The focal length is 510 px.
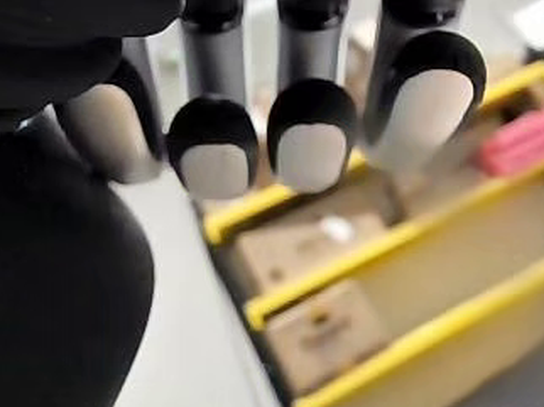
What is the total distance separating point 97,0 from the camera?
5.9 centimetres

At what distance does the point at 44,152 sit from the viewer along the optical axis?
0.479ft

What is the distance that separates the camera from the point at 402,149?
4.98 inches

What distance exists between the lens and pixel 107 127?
0.11m

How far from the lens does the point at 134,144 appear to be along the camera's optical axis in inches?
4.71

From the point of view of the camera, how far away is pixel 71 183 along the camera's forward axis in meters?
0.15

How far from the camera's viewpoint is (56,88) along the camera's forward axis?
7.3 cm

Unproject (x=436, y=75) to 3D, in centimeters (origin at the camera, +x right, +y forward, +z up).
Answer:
(3.4, 10.8, 2.7)

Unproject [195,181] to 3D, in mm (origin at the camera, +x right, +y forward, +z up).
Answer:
(-19, 127, 6)

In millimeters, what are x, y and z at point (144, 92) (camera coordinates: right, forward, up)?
(-29, 114, 25)

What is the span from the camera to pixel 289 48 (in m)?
0.12

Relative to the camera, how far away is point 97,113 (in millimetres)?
109
